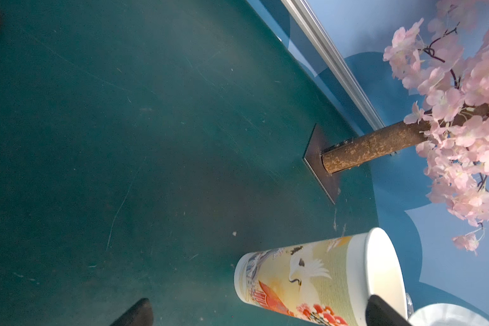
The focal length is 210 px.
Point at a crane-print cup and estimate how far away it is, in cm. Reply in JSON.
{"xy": [317, 281], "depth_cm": 18.1}
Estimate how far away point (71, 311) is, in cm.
15.9
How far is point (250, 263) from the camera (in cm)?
25.4
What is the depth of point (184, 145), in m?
0.256
